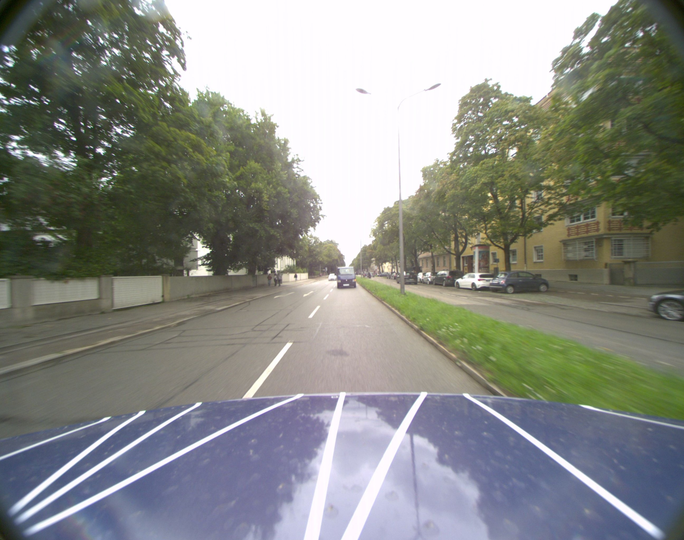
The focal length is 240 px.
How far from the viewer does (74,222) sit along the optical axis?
7.78m

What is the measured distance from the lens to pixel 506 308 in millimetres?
10559

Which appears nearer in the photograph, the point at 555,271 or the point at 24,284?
the point at 24,284

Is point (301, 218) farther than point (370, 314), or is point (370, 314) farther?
point (301, 218)

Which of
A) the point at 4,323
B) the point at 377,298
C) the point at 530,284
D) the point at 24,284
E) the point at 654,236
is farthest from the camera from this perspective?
the point at 654,236

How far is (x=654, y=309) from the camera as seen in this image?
761 centimetres

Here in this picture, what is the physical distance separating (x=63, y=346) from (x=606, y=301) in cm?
2111

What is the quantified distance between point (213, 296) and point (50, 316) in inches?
380

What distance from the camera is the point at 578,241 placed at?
20.2 m

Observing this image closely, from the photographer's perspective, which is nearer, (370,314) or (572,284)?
(370,314)

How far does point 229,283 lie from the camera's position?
2108 centimetres

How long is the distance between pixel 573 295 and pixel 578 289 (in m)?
4.14

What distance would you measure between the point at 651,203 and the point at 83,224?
1938cm

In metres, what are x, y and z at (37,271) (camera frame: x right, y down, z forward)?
(-10.34, -0.02, 8.11)

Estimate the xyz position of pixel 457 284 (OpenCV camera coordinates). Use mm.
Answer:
(10316, 1054, 21788)

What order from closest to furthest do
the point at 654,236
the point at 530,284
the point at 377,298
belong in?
the point at 377,298 < the point at 530,284 < the point at 654,236

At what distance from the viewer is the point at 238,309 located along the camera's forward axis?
1281 centimetres

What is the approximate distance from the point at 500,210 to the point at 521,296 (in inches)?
245

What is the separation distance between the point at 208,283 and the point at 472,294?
19.0m

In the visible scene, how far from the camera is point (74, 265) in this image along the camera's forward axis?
913cm

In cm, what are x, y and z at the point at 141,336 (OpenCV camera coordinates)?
(-628, 199, 748)

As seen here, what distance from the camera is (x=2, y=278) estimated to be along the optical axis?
7226mm

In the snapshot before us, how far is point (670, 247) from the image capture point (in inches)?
721
